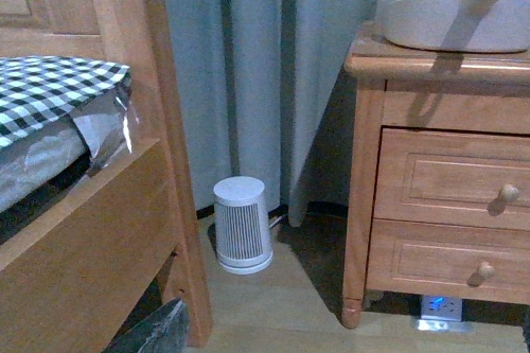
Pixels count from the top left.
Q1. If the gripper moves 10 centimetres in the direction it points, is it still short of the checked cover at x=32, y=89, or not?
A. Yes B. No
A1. A

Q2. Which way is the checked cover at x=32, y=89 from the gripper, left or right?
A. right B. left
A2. B

